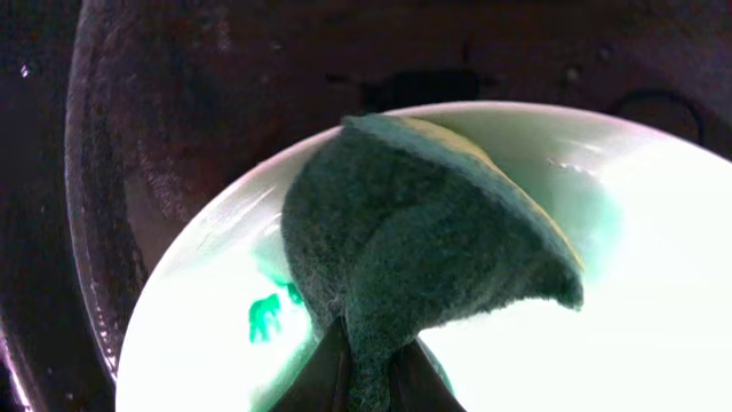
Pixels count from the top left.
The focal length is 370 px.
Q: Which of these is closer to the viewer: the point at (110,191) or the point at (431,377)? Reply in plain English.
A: Looks like the point at (431,377).
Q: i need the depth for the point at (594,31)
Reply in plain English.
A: It's 85 millimeters away.
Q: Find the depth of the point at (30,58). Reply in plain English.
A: Its depth is about 102 millimeters.
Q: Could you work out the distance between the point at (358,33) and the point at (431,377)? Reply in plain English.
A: The distance is about 78 millimeters.
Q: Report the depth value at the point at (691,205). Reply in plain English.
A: Depth: 88 millimeters.
